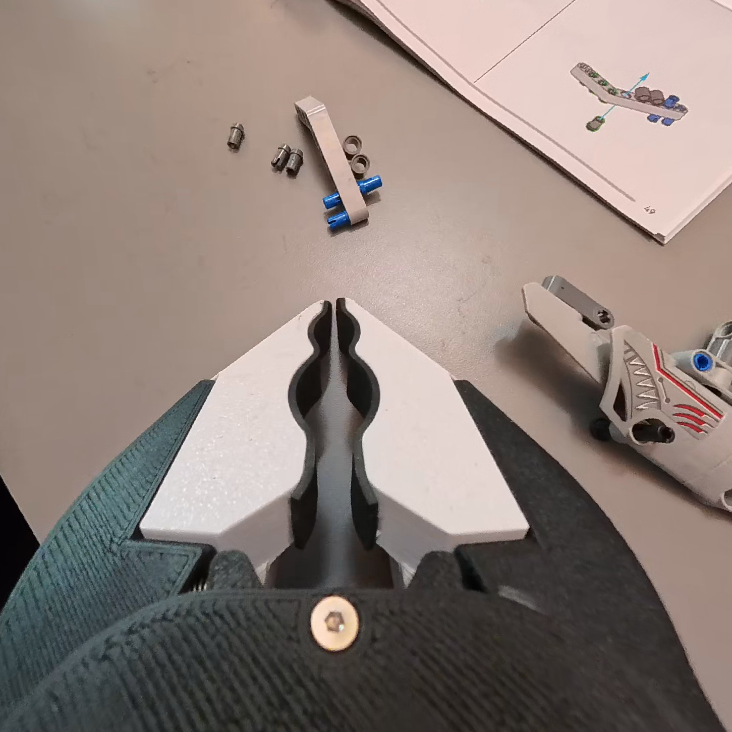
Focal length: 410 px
### How distant is the open instruction booklet at (584,14) from the grey bent beam at (330,150)? A rough figure will do. Tell me briefly.
Roughly 131 millimeters in a straight line.

### How distant is the point at (120,217) from the grey table at (86,66)? A rough figure will do. Tell me briefly.
Roughly 94 millimeters in a straight line.

### How distant is the point at (380,377) from the point at (68,93)? A rough figure will do. Tell me briefly.
Roughly 220 millimeters in a straight line.

### How distant is the point at (106,34) from the point at (680,225)? A rough figure will do. Tell me briefly.
Roughly 276 millimeters in a straight line.

### How distant is the point at (572,423) from the point at (388,433)? A rough figure will do. Tell me briefly.
Roughly 87 millimeters in a straight line.

